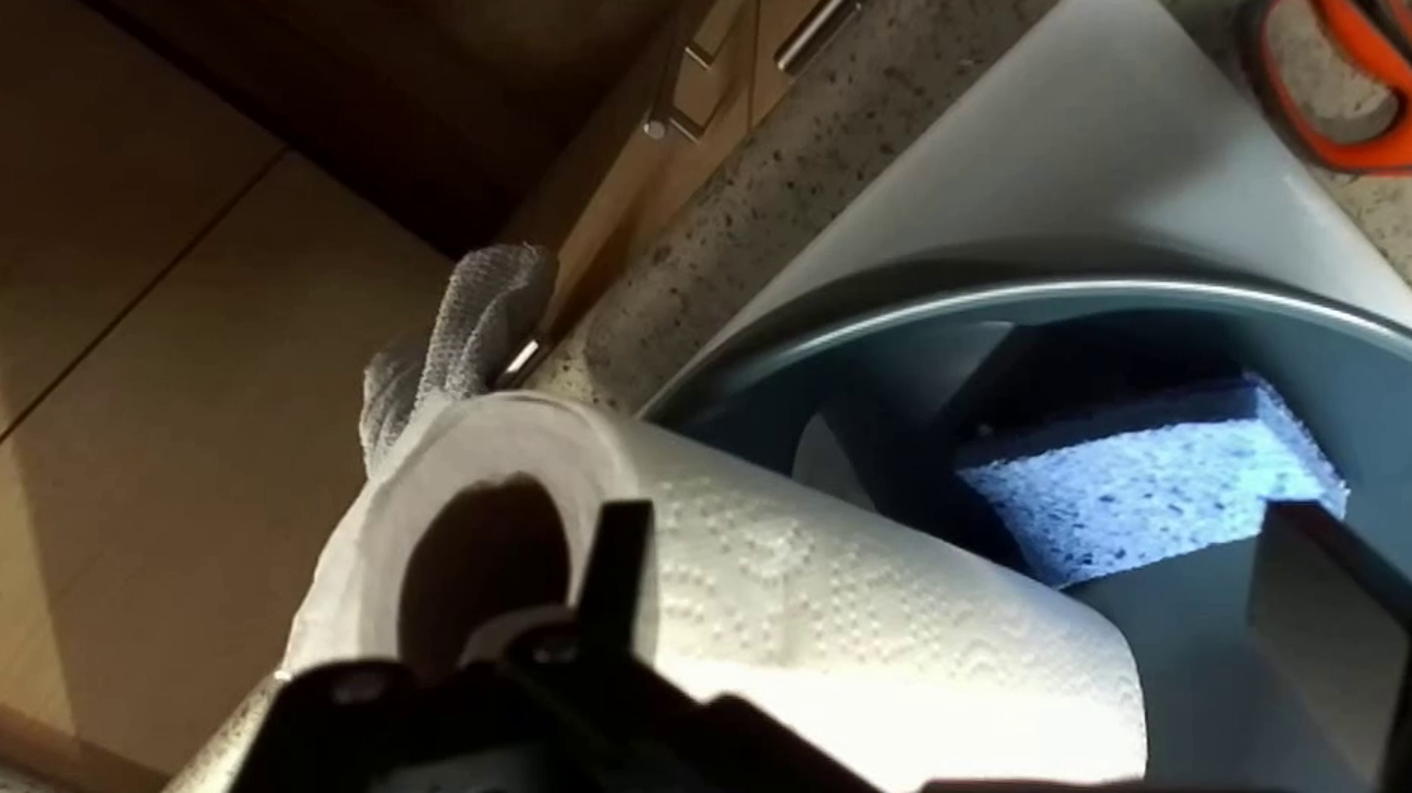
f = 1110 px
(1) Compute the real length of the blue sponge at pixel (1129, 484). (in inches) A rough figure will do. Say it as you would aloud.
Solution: Four inches.
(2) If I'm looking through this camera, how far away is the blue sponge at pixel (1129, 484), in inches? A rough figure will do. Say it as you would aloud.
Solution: Fourteen inches.
